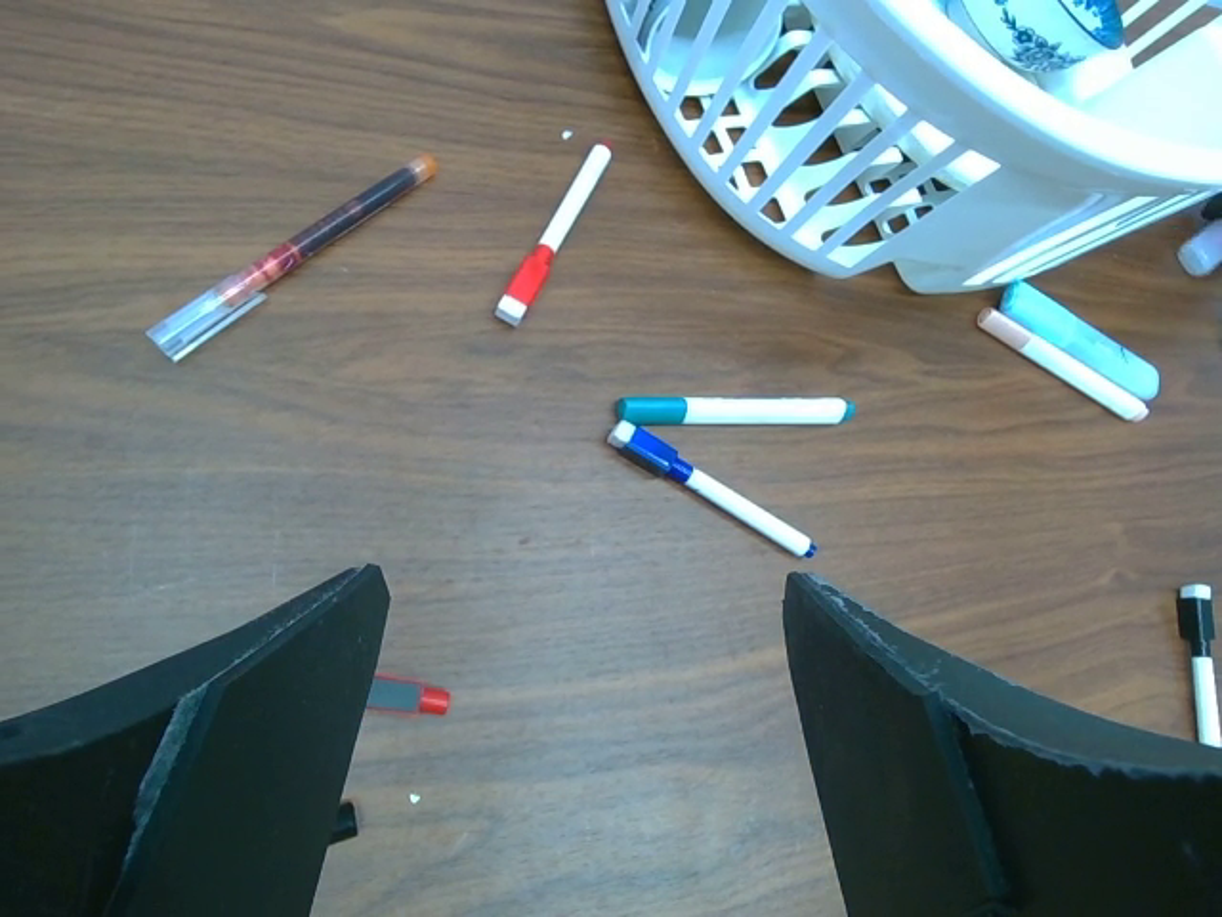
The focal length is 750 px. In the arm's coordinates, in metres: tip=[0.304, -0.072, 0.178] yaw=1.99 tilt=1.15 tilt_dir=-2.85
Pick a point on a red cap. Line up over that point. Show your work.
Red cap: at (434, 698)
Where the gripper would land: (478, 637)
Offset right in the image ≈ -0.016 m
Offset up in the image ≈ -0.024 m
Image right, in the arm's axes = (cos(yaw), sin(yaw)) = (cos(1.99), sin(1.99)) = (-0.407, 0.913)
Image up, in the arm's axes = (-sin(yaw), cos(yaw)) = (-0.913, -0.407)
Move = offset right × image right + offset up × image up = -0.016 × (-0.407, 0.913) + (-0.024) × (-0.913, -0.407) = (0.028, -0.005) m
New position = tip + move = (0.304, -0.072) + (0.028, -0.005) = (0.332, -0.077) m
Distance to move = √(0.028² + (-0.005)²) = 0.028 m
Lined up before moving (within 0.02 m)? 0.028 ≥ 0.02, so no
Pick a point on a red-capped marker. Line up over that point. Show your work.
Red-capped marker: at (527, 281)
Where the gripper would land: (478, 637)
Offset right in the image ≈ 0.011 m
Offset up in the image ≈ 0.154 m
Image right, in the arm's axes = (cos(yaw), sin(yaw)) = (cos(1.99), sin(1.99)) = (-0.407, 0.913)
Image up, in the arm's axes = (-sin(yaw), cos(yaw)) = (-0.913, -0.407)
Move = offset right × image right + offset up × image up = 0.011 × (-0.407, 0.913) + 0.154 × (-0.913, -0.407) = (-0.145, -0.053) m
New position = tip + move = (0.304, -0.072) + (-0.145, -0.053) = (0.159, -0.125) m
Distance to move = √((-0.145)² + (-0.053)²) = 0.154 m
Lined up before moving (within 0.02 m)? 0.154 ≥ 0.02, so no
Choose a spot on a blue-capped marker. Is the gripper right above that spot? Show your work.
Blue-capped marker: at (638, 444)
Where the gripper would land: (478, 637)
Offset right in the image ≈ 0.064 m
Offset up in the image ≈ 0.084 m
Image right, in the arm's axes = (cos(yaw), sin(yaw)) = (cos(1.99), sin(1.99)) = (-0.407, 0.913)
Image up, in the arm's axes = (-sin(yaw), cos(yaw)) = (-0.913, -0.407)
Move = offset right × image right + offset up × image up = 0.064 × (-0.407, 0.913) + 0.084 × (-0.913, -0.407) = (-0.103, 0.024) m
New position = tip + move = (0.304, -0.072) + (-0.103, 0.024) = (0.201, -0.048) m
Distance to move = √((-0.103)² + 0.024²) = 0.106 m
Lined up (within 0.02 m)? 0.106 ≥ 0.02, so no
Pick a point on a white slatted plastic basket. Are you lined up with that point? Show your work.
White slatted plastic basket: at (1020, 176)
Where the gripper would land: (478, 637)
Offset right in the image ≈ 0.180 m
Offset up in the image ≈ 0.168 m
Image right, in the arm's axes = (cos(yaw), sin(yaw)) = (cos(1.99), sin(1.99)) = (-0.407, 0.913)
Image up, in the arm's axes = (-sin(yaw), cos(yaw)) = (-0.913, -0.407)
Move = offset right × image right + offset up × image up = 0.180 × (-0.407, 0.913) + 0.168 × (-0.913, -0.407) = (-0.227, 0.096) m
New position = tip + move = (0.304, -0.072) + (-0.227, 0.096) = (0.077, 0.024) m
Distance to move = √((-0.227)² + 0.096²) = 0.246 m
Lined up (within 0.02 m)? 0.246 ≥ 0.02, so no
